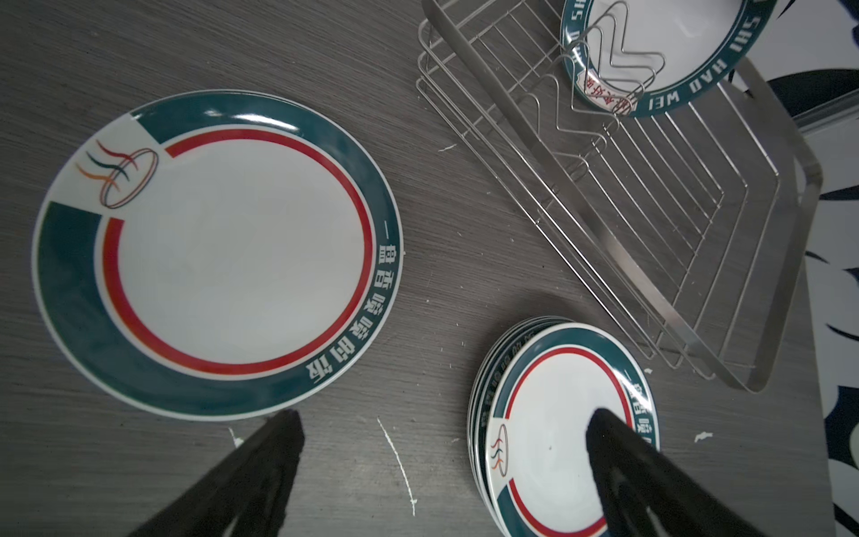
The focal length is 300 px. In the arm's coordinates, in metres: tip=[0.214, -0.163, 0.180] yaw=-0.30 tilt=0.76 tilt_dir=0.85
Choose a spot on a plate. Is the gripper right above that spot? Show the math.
Plate: pixel (219, 233)
Spot straight below the gripper: (362, 366)
Gap right in the image ≈ -0.105 m
Gap up in the image ≈ 0.090 m
Image right, in the arm's axes = (cos(yaw), sin(yaw)) = (cos(-0.30), sin(-0.30)) = (0.955, -0.296)
Image up, in the arm's axes = (-sin(yaw), cos(yaw)) = (0.296, 0.955)
Move = gap right × image right + gap up × image up = -0.105 × (0.955, -0.296) + 0.090 × (0.296, 0.955) = (-0.074, 0.117) m
Target = tip + move = (0.214, -0.163) + (-0.074, 0.117) = (0.140, -0.046) m
Distance to move = √((-0.074)² + 0.117²) = 0.138 m
Lined up (within 0.02 m)? 0.138 ≥ 0.02, so no
